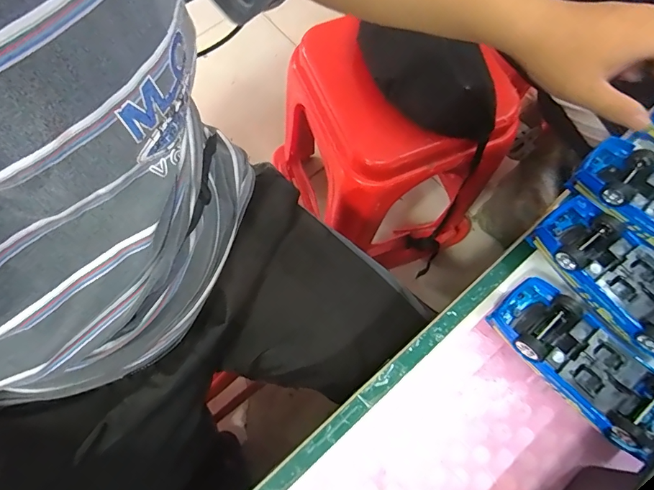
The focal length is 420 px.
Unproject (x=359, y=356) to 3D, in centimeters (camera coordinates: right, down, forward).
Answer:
(3.5, 12.4, 46.4)

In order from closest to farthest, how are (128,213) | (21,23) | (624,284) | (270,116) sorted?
(21,23) < (128,213) < (624,284) < (270,116)

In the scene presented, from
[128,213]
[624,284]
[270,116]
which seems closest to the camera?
[128,213]

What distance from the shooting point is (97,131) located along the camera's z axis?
0.698ft

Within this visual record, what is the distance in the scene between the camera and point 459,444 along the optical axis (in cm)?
30.9

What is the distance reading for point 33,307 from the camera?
26.0 cm

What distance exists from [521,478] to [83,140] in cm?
36.2

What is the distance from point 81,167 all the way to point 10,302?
0.338ft

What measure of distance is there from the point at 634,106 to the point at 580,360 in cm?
21.7

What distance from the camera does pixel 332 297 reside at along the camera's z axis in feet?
1.55

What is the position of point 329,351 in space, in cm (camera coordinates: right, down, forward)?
(0.1, 12.1, 47.2)

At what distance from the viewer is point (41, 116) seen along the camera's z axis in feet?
0.61

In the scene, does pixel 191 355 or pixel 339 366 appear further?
pixel 339 366

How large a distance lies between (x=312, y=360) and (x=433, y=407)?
0.612 feet

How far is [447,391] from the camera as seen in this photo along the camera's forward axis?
322 millimetres

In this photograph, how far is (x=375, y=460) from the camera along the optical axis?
0.30 metres

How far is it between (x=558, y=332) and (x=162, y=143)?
30.8cm

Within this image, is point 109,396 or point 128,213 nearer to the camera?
point 128,213

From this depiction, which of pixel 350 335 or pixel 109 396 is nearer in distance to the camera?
pixel 109 396

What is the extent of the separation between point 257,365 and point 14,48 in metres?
0.39

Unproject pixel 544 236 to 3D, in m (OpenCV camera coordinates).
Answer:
(0.166, -0.007, 0.328)

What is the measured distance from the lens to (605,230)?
328 mm

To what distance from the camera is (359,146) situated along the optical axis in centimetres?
61.7
